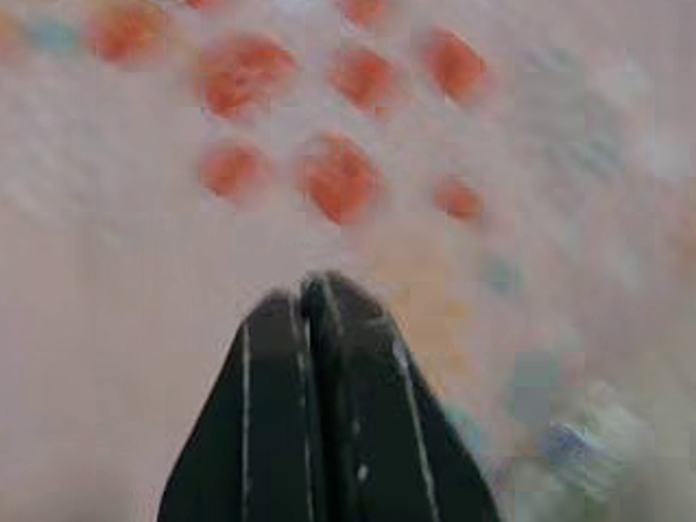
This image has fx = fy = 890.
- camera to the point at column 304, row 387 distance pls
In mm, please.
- Looks like 87 mm.
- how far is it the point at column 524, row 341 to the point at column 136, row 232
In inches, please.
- Somewhere around 6.5 in.
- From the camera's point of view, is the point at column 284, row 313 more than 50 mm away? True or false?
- True
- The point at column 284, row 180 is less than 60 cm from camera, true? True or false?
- True
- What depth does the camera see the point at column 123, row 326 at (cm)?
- About 32.9 cm from the camera.
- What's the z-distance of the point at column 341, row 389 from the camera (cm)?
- That's 8.4 cm.
